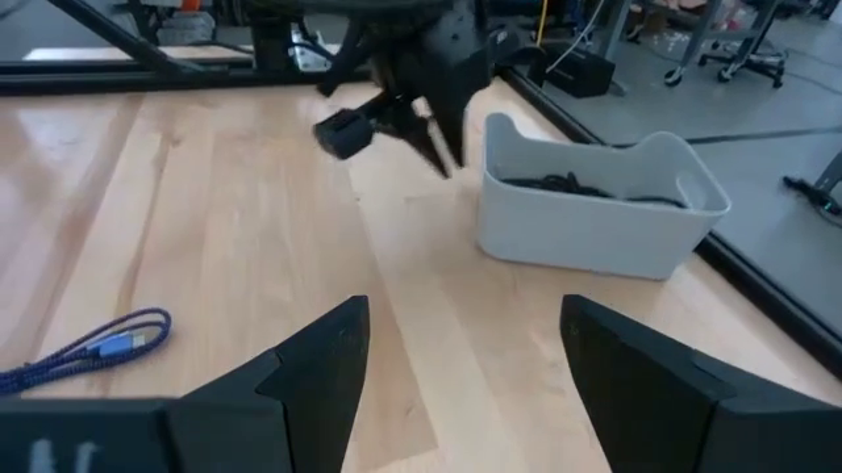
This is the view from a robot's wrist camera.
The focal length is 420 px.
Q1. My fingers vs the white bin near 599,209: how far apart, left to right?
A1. Relative to the jaws, the side-to-side position of the white bin is 12 centimeters right.

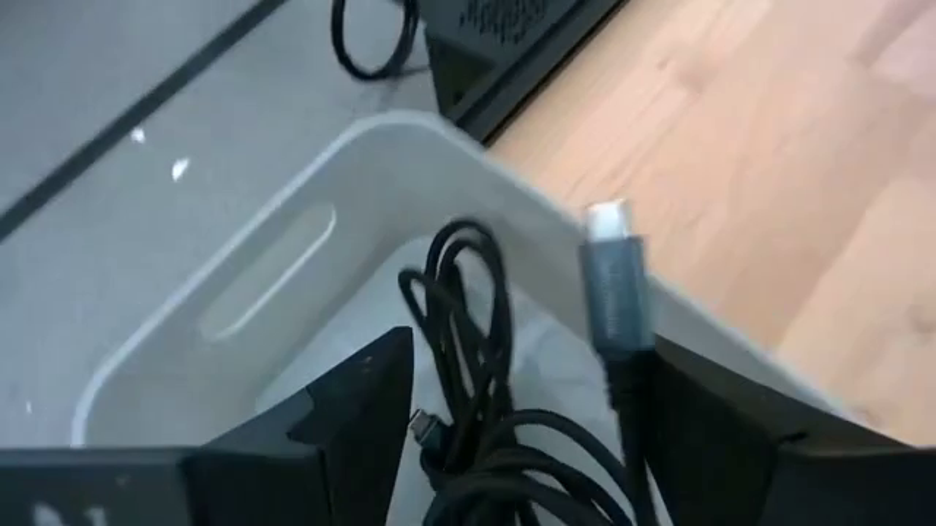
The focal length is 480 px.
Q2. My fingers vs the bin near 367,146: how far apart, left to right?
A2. Relative to the jaws, the side-to-side position of the bin near 367,146 is 4 centimeters left.

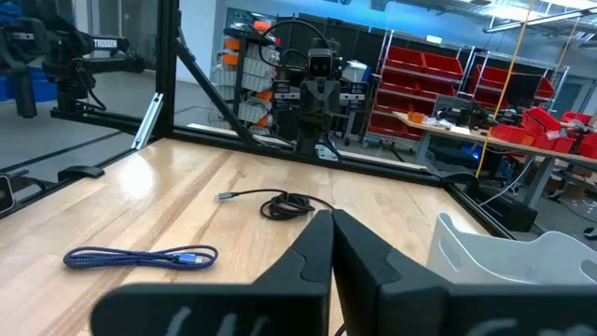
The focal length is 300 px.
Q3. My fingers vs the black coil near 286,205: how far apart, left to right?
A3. Relative to the jaws, the side-to-side position of the black coil near 286,205 is 3 centimeters left.

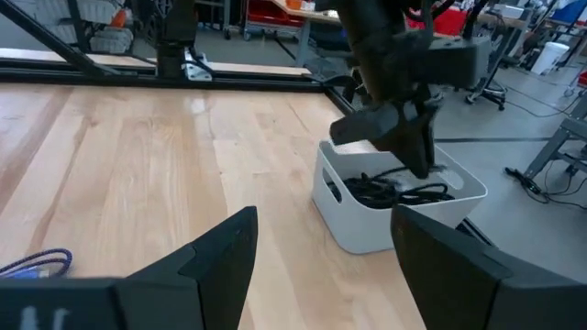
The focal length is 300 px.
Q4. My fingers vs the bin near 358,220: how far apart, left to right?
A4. Relative to the jaws, the side-to-side position of the bin near 358,220 is 6 centimeters right.

